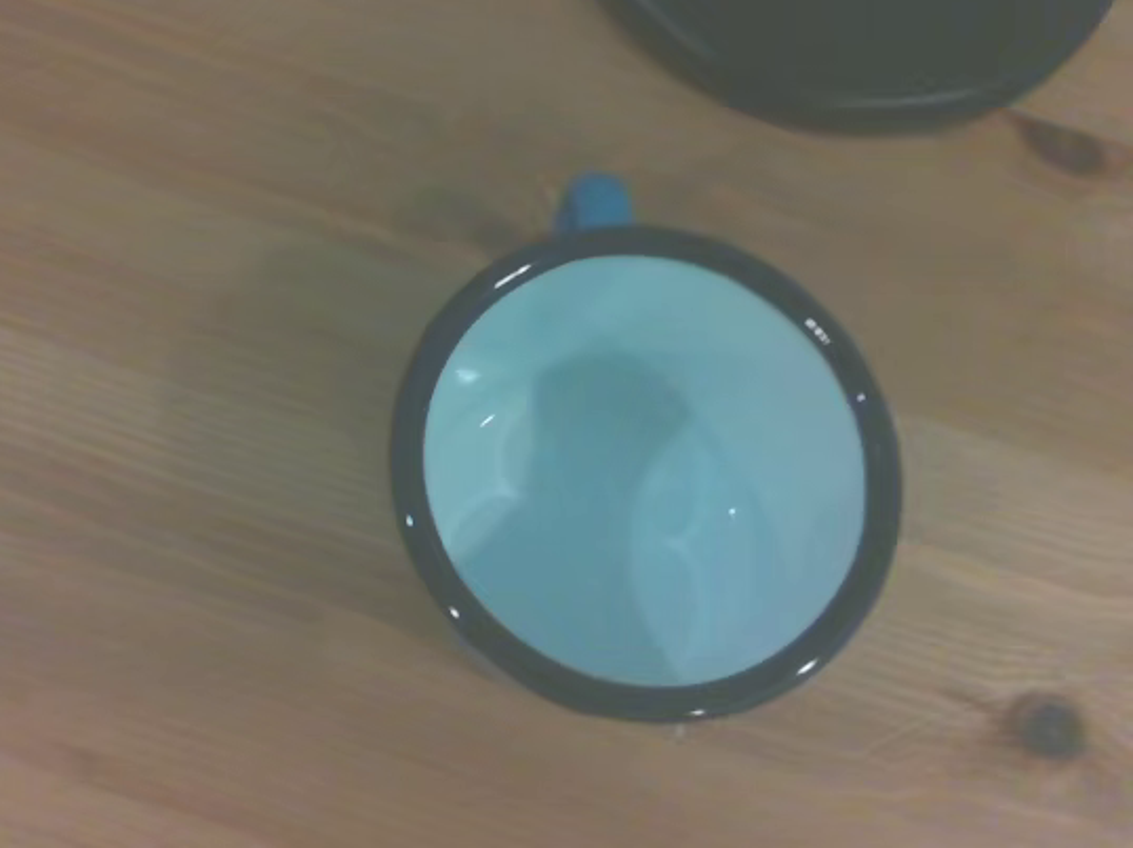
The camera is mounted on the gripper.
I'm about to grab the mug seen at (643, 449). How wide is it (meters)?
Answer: roughly 0.091 meters
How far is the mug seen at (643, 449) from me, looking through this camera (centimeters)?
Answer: roughly 30.6 centimeters
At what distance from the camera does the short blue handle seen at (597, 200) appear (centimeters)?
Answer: roughly 26.8 centimeters
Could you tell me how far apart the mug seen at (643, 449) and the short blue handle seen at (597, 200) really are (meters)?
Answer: roughly 0.068 meters
